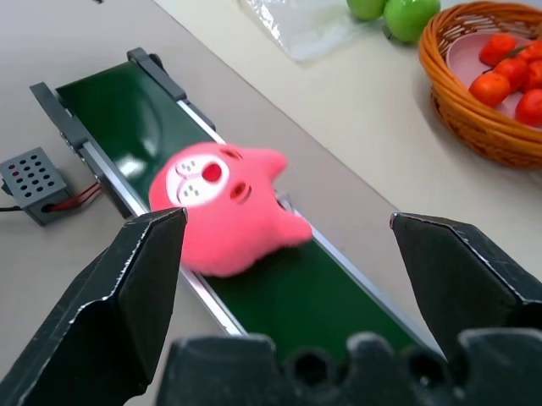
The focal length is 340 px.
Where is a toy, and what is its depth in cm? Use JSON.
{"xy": [238, 224], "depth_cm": 19.5}
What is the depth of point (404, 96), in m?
0.415
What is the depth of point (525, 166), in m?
0.327
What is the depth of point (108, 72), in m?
0.313
